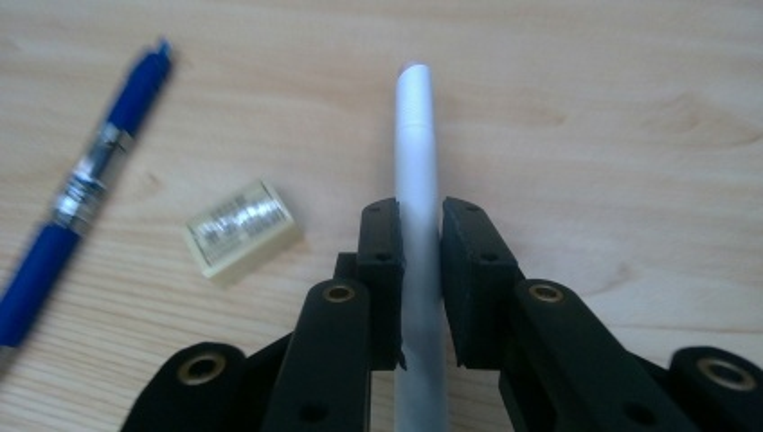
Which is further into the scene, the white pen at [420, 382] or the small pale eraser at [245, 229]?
The small pale eraser.
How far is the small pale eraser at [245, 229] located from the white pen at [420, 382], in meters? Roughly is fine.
Around 0.07 m.
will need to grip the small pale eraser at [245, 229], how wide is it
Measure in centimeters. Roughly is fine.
Around 3 cm.
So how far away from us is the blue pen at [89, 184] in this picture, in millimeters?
Around 141 mm.
